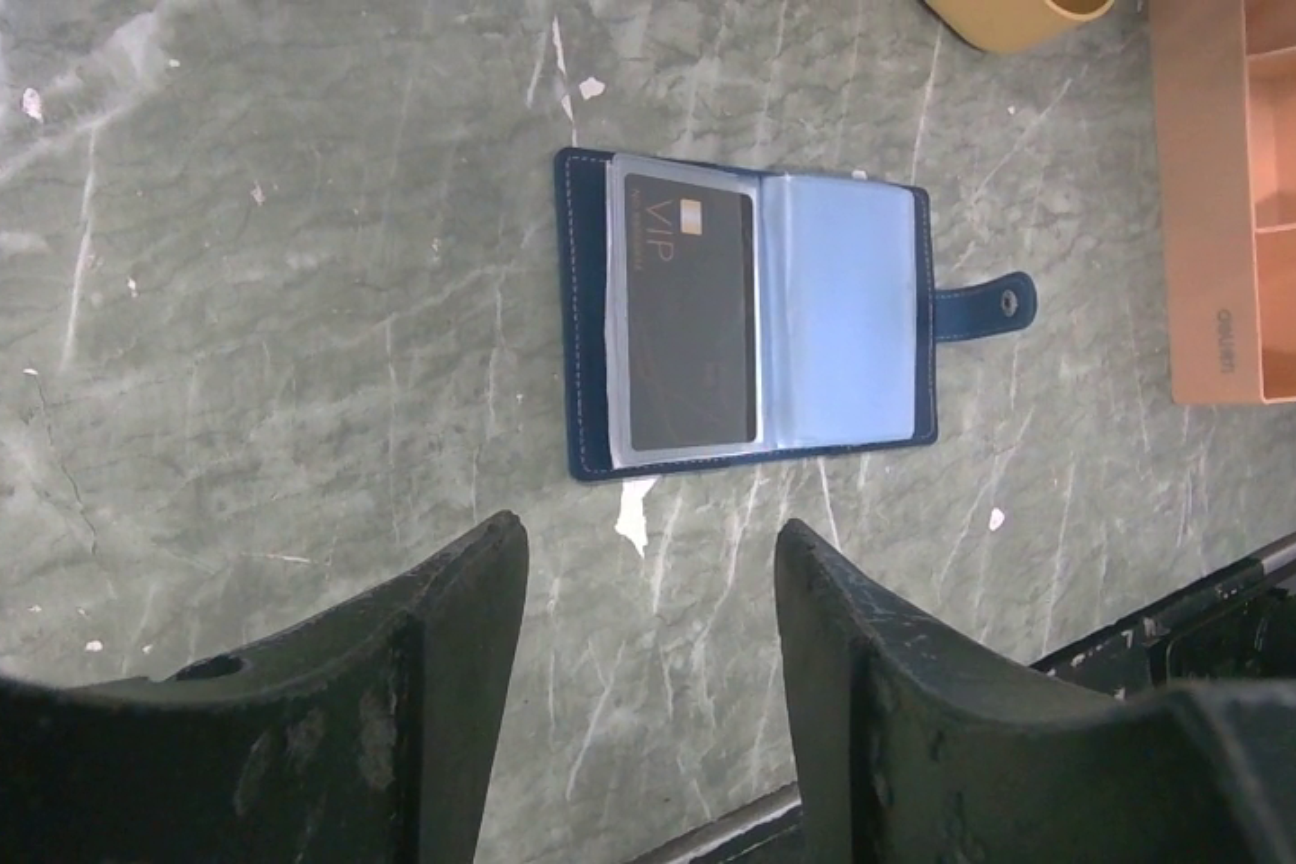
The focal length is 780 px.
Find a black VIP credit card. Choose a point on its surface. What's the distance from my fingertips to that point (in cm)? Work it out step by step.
Where the fingertips would meet: at (648, 528), depth ≈ 14.9 cm
Black VIP credit card: at (690, 225), depth ≈ 25.2 cm
Ahead = object depth - fingertip depth = 25.2 - 14.9 = 10.3 cm
Right of the fingertips ≈ 0.9 cm
Down from the fingertips ≈ -8.6 cm
Straight-line distance = √(ahead² + right² + down²) = √(10.3² + 0.9² + (-8.6)²) = 13.4 cm
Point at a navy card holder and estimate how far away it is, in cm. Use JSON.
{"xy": [758, 314], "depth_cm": 26.9}
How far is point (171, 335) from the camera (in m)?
0.196
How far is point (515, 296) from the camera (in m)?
0.239
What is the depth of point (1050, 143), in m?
0.356
